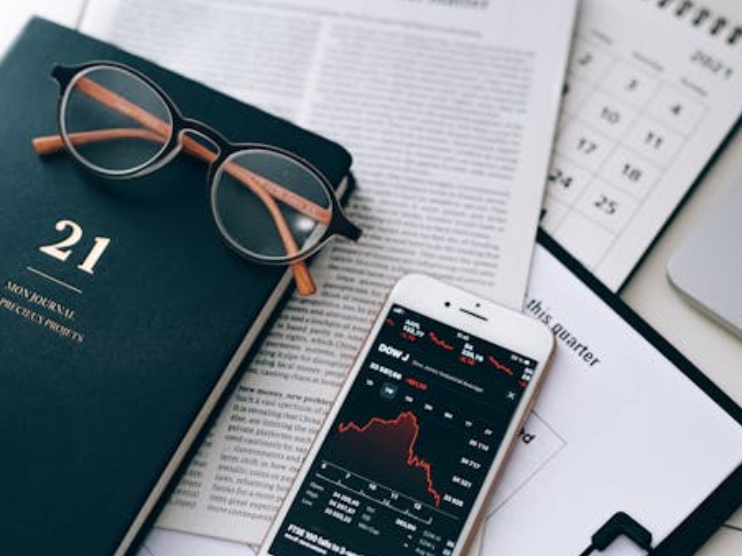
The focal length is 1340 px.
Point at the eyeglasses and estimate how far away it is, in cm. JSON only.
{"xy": [237, 173], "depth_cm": 52.6}
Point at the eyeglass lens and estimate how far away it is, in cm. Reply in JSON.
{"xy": [270, 206], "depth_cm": 52.5}
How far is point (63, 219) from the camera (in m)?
0.518
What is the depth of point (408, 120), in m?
0.572
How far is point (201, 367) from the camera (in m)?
0.503
